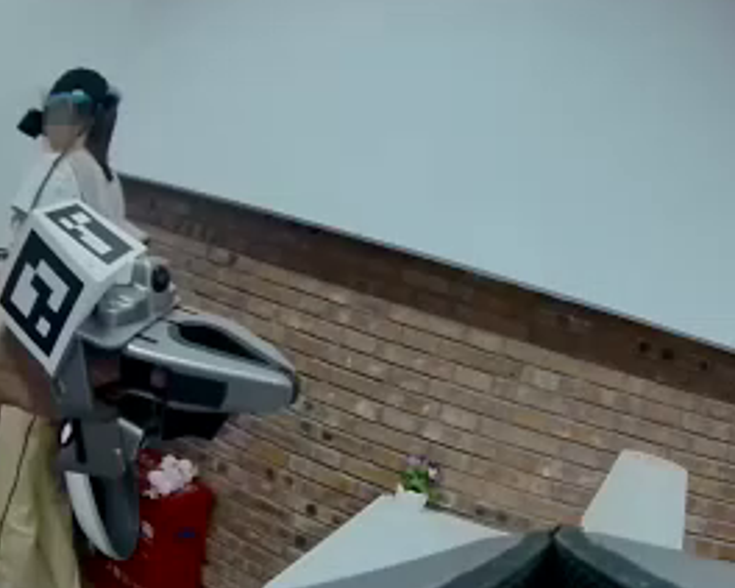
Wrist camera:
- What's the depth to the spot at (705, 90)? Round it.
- 34 inches
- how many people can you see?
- just one
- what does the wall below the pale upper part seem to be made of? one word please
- brick
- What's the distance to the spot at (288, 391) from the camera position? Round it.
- 11 inches
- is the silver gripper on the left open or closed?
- it's open, with its two jaws spread apart.
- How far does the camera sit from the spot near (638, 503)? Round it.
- 23 inches
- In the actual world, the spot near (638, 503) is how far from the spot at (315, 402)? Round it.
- 38 inches
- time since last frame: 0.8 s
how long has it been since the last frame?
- it's been 0.8 seconds since the last frame.
